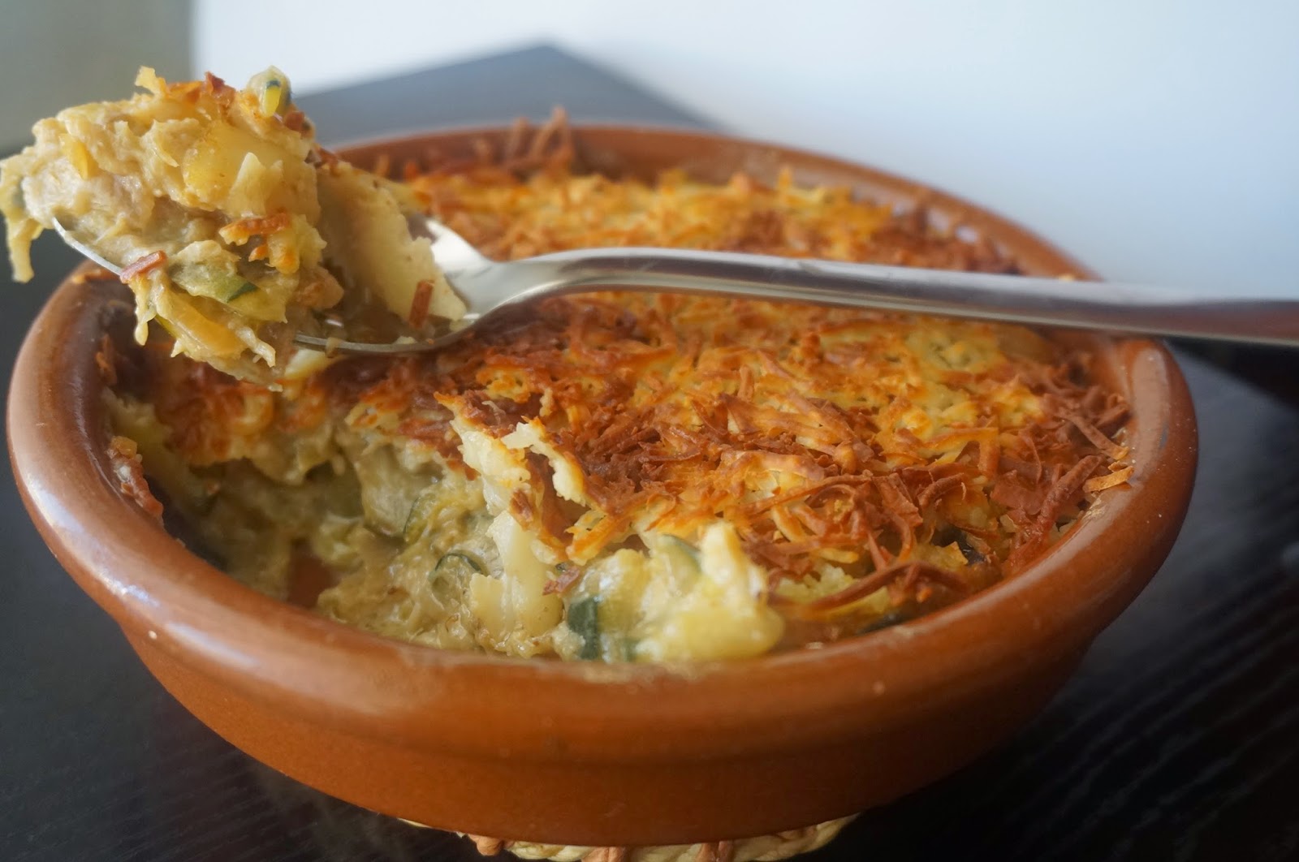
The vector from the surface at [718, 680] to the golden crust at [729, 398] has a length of 6.0 cm.
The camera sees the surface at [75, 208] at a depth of 23.0 cm.
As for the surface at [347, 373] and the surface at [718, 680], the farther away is the surface at [347, 373].
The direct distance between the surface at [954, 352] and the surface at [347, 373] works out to 10.0 cm.
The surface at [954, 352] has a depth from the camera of 25.9 cm.
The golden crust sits 23.4 cm from the camera.
